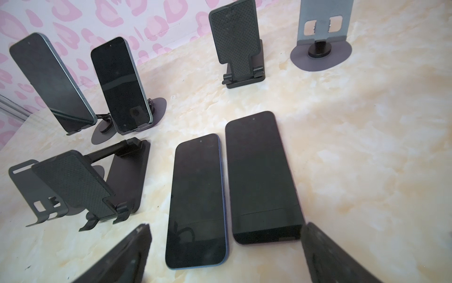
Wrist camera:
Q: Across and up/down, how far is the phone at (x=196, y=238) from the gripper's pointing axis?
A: 2.8 centimeters to the left and 7.4 centimeters down.
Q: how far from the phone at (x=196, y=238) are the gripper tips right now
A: Roughly 9.2 centimeters.
